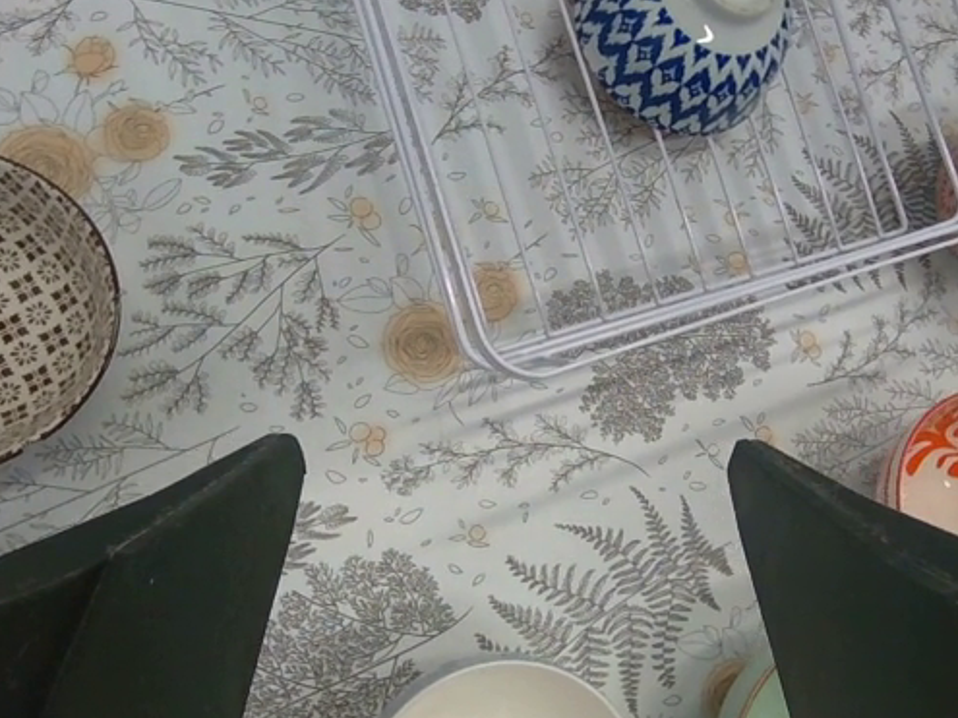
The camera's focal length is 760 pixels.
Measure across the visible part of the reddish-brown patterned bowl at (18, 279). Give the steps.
Real size ≈ 10.3 cm
Edges: (18, 165), (18, 451)
Size in pixels = 451 - 165 = 286 px
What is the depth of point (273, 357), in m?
0.343
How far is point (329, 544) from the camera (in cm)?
33.9
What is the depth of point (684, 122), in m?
0.379
